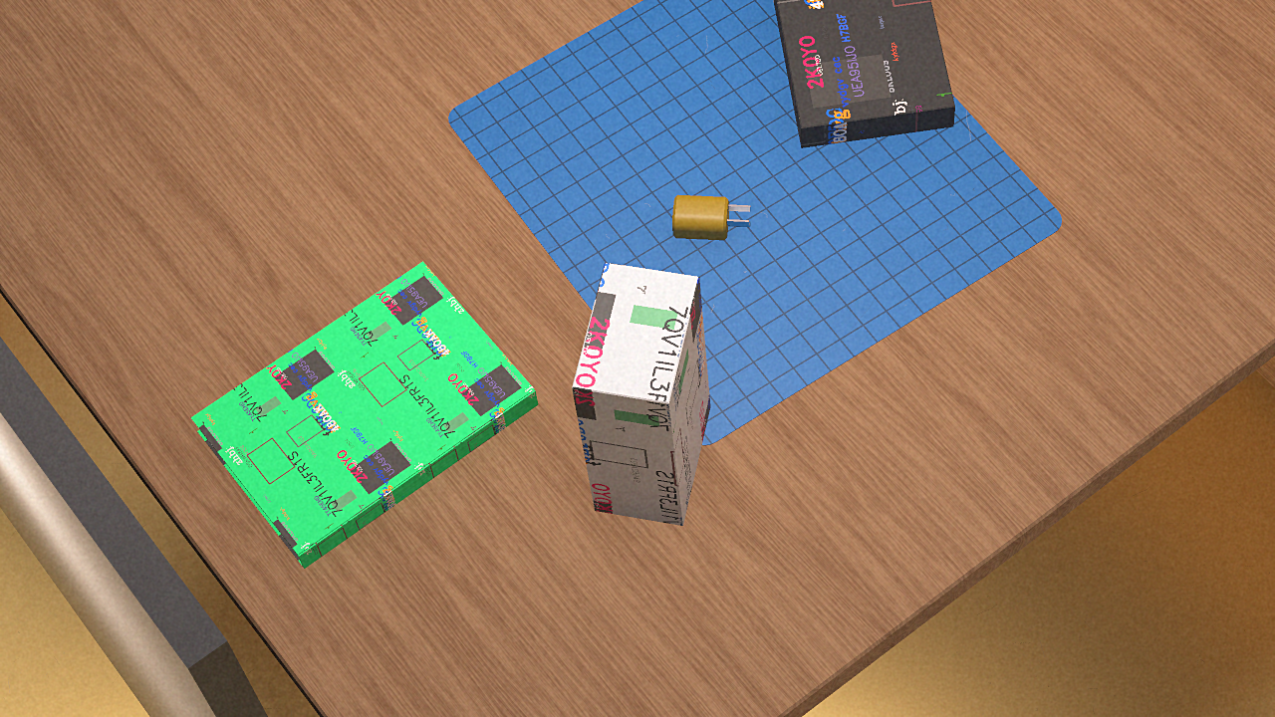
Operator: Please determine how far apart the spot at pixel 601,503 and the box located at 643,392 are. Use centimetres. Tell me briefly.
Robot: Close to 17 centimeters.
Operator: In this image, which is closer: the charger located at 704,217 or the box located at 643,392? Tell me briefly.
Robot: The box is nearer the lens.
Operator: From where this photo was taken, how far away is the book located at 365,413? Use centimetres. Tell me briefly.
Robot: Somewhere near 176 centimeters.
